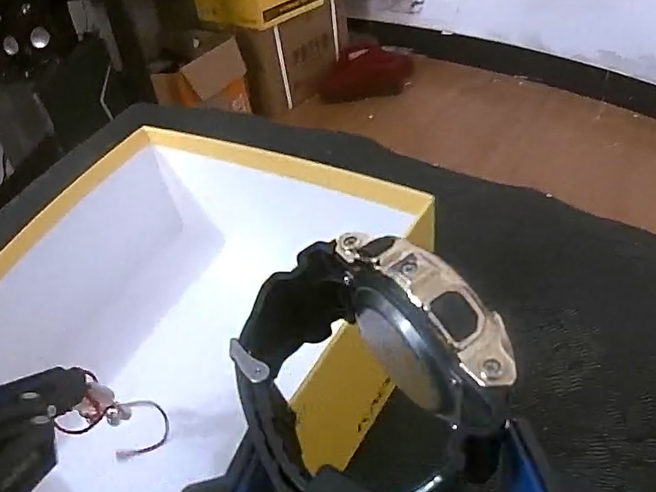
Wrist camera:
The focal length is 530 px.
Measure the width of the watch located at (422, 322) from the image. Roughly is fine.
approx. 0.06 meters
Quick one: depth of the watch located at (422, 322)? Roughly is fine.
approx. 0.10 meters
